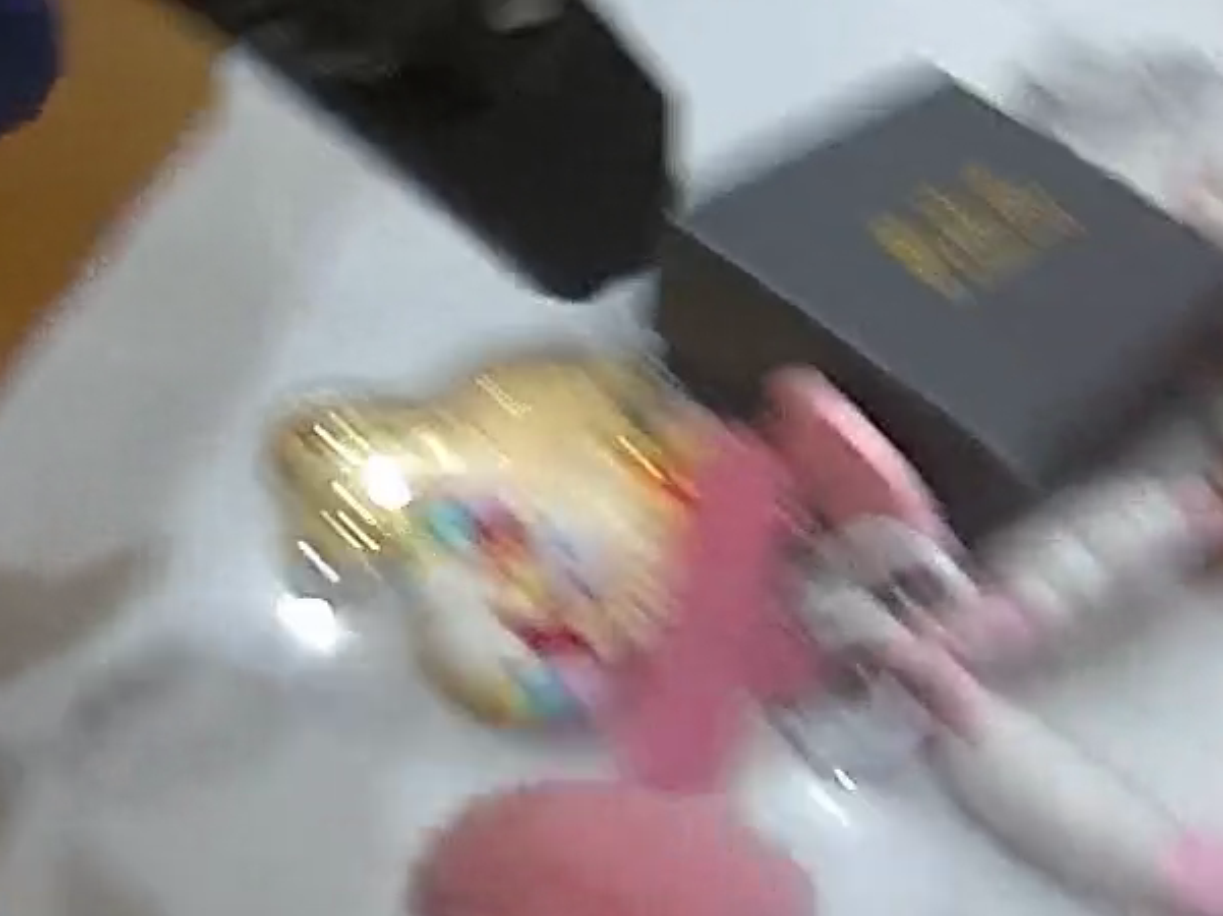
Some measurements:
Determine whether the dark box near (985, 288) must move left or right to become horizontally centred in the image. left
Would the robot find the dark box near (985, 288) narrow enough for its fingers, which open to 14 centimeters? Answer yes or no. yes
